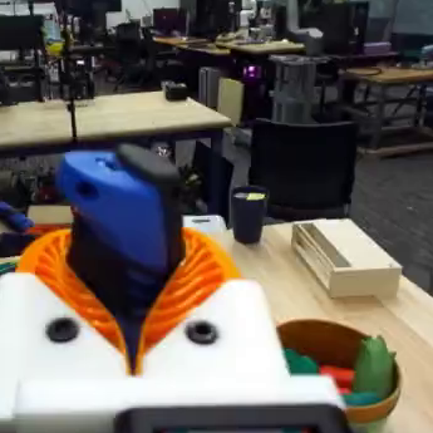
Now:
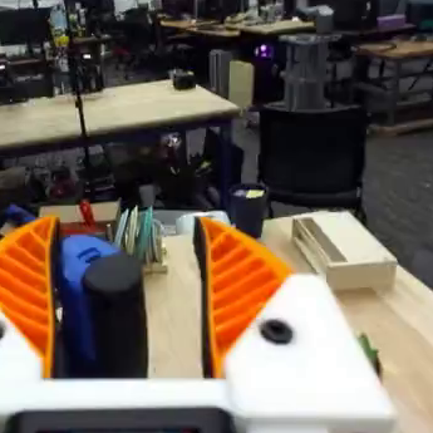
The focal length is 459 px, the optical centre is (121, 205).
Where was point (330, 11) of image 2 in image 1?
[320, 34]
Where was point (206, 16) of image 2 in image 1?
[197, 35]
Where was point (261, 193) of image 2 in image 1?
[262, 197]
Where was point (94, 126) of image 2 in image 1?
[85, 131]
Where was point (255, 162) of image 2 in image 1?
[245, 176]
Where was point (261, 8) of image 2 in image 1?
[252, 28]
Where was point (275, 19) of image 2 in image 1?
[265, 40]
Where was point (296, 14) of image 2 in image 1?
[286, 35]
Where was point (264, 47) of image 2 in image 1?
[252, 67]
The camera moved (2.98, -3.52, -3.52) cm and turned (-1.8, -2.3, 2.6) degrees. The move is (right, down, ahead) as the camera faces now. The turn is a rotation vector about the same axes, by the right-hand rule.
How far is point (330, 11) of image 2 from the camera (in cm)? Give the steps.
Match in image 1: (320, 34)
Lens distortion: small
Corrected for the turn = (320, 34) rotated by (1.8, 2.3, -2.6) degrees = (336, 4)
Shift in y = 4 - 11 = -7 px, too small to triangulate
Depth by eye ≈ 383.9 cm
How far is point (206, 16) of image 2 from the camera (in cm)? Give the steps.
Match in image 1: (197, 35)
Lens distortion: small
Corrected for the turn = (197, 35) rotated by (1.8, 2.3, -2.6) degrees = (209, 13)
Shift in x = 209 - 206 = 3 px, too small to triangulate
Depth by eye ≈ 621.7 cm
